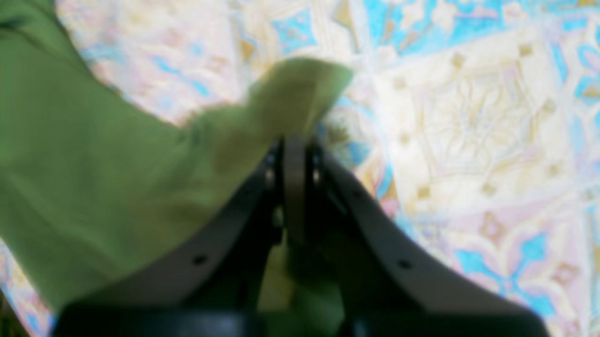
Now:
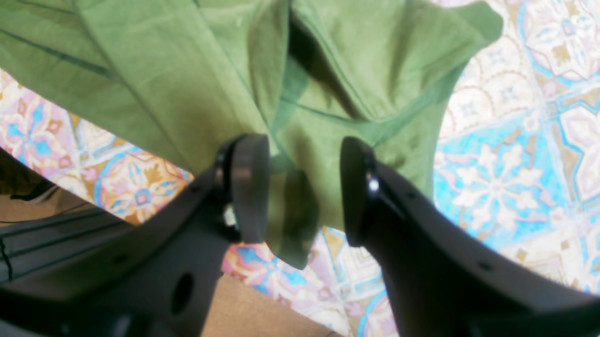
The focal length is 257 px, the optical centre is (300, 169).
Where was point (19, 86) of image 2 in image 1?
[30, 282]
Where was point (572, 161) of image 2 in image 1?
out of view
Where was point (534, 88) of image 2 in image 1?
out of view
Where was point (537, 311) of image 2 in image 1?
on the gripper
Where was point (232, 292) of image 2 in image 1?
out of view
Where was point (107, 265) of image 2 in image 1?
on the gripper
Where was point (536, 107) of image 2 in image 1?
out of view
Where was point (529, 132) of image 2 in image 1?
out of view
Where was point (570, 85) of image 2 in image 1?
out of view
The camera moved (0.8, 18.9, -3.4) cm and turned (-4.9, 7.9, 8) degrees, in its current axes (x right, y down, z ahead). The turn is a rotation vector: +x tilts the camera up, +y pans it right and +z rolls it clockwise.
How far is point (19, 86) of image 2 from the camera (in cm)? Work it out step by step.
In image 1: (30, 282)
Lens distortion: small
With the camera's turn undone = (30, 282) rotated by (4.9, -7.9, -8) degrees = (-22, 316)
Shift in y = 316 − 86 = 230 px
Pixels from centre = 316 − 169 = 147 px
Depth = (focal length × move down − pixels from centre × move ahead) ÷ shift = (257 × 18.9 − 147 × (-3.4)) ÷ 230 = (4857.3 − (-499.8)) ÷ 230 = 5357.1 ÷ 230 = 23.3 cm
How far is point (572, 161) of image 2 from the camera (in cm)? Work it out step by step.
In image 1: out of view, so can't triangulate
Depth ≈ 18.4 cm
